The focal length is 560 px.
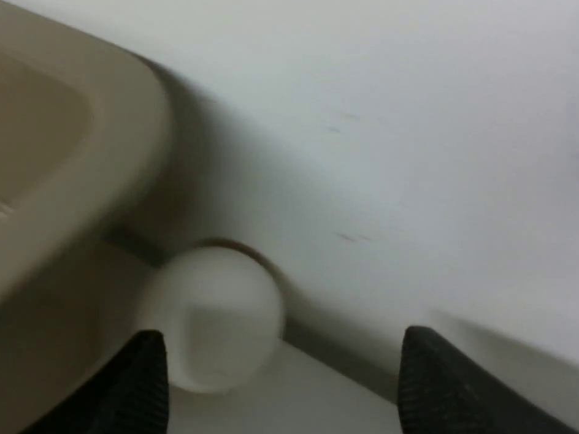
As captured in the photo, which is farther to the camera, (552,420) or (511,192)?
(511,192)

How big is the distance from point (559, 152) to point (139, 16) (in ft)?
0.317

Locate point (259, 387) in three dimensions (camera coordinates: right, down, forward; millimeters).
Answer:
(-9, 50, 161)

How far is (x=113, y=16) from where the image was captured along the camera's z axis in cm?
13.8

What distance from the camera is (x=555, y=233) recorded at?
109 mm

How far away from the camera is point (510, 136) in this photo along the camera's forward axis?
100 mm

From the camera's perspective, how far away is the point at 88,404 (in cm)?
8.4

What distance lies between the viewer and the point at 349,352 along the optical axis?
6.63 inches

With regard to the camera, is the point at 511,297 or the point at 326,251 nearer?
the point at 511,297

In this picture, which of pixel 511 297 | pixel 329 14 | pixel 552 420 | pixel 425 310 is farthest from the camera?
pixel 425 310

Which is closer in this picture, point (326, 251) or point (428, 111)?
point (428, 111)

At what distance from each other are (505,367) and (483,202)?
0.056 metres

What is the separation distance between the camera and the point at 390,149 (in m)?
0.117

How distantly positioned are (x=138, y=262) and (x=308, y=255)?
0.201ft

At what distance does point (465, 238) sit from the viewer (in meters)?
0.123

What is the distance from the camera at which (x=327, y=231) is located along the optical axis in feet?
0.486

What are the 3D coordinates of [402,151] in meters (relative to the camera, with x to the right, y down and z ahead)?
(0.023, -0.014, 0.116)

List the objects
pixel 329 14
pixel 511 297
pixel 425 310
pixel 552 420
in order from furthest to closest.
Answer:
1. pixel 425 310
2. pixel 511 297
3. pixel 329 14
4. pixel 552 420

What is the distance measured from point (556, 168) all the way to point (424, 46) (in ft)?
0.102

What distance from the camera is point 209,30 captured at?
12.2cm

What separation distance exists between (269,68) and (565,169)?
6.1 centimetres

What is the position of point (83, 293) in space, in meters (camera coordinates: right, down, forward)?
(-0.066, 0.025, 0.176)

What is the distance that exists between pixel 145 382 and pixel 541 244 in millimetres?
81
